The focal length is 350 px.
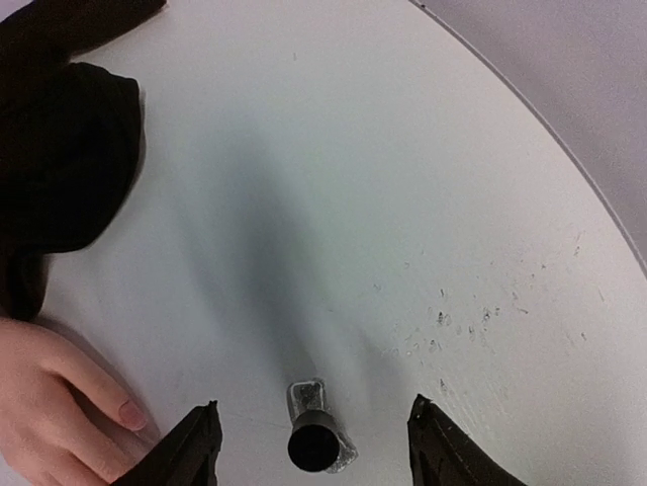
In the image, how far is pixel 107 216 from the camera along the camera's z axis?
0.587 feet

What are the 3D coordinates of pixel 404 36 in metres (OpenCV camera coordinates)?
(0.074, -0.172, 0.248)

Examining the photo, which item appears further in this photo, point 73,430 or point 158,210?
point 158,210

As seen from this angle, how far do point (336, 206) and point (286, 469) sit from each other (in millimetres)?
137

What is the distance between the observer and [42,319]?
0.539 ft

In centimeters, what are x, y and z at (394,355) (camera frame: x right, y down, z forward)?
(3.8, 5.3, 15.8)

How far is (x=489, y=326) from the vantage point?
0.532ft

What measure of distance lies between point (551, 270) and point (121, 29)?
40.6 centimetres

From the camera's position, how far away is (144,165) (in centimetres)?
20.2

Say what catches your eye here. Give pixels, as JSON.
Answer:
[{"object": "dark cap", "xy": [314, 440]}]

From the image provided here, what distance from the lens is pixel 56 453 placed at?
0.363 ft

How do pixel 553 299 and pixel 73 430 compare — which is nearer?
pixel 73 430

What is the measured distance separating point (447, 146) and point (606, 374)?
175 mm

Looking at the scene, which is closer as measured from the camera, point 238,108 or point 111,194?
point 111,194

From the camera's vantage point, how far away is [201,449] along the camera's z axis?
0.231 ft

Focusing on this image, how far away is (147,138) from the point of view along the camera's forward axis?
21.1 centimetres

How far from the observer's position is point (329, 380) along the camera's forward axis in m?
0.155

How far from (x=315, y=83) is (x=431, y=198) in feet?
0.373
